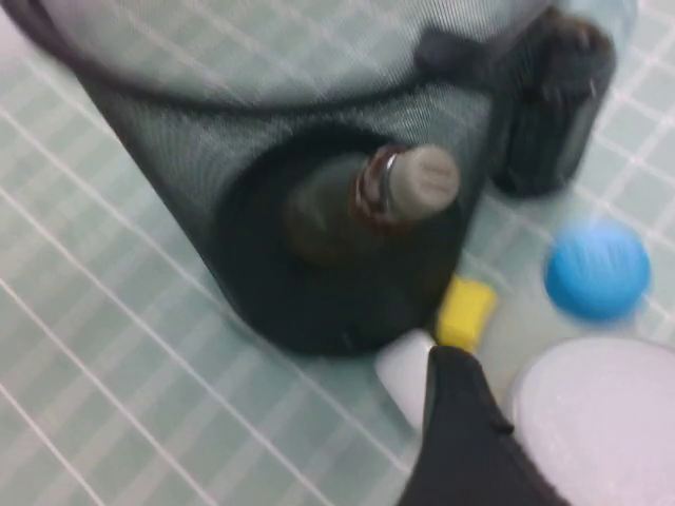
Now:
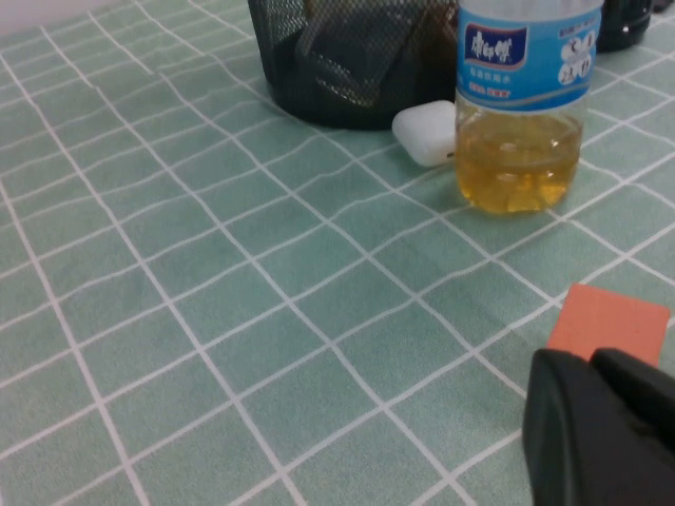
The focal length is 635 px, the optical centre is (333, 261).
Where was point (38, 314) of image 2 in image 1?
out of view
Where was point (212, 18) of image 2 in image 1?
[112, 145]
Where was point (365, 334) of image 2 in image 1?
out of view
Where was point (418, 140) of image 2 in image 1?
[408, 403]
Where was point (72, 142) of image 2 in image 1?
[36, 408]
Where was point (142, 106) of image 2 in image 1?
[92, 333]
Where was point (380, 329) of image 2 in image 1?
out of view
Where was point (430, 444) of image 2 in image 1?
out of view
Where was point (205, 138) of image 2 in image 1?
[181, 386]
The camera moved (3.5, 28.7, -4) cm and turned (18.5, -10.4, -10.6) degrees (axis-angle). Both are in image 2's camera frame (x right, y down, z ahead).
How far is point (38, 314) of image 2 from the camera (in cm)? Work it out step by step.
Match in image 1: out of view, so can't triangulate
Depth by eye ≈ 32.2 cm
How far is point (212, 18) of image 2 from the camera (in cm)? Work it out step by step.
Match in image 1: (112, 145)
Lens distortion: small
Corrected for the turn = (112, 145) rotated by (-18.5, 10.4, 10.6) degrees = (242, 326)
Parallax in y = 326 − 18 = 308 px
Pixels from centre = 326 − 261 = 65 px
Depth = (focal length × move down − pixels from centre × move ahead) ÷ parallax = (635 × 28.7 − 65 × (-4)) ÷ 308 = (18224.5 − (-260)) ÷ 308 = 18484.5 ÷ 308 = 60.0 cm
